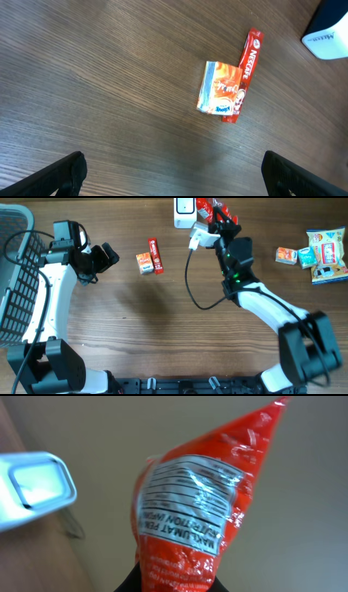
- the carton located at (218, 86) horizontal side vs hand: right
- sideways offset of the stick sachet located at (245, 65) from fingertips (millimeters; count right as positive): 116
- fingertip-to-scanner located at (329, 40) distance (millimeters): 364
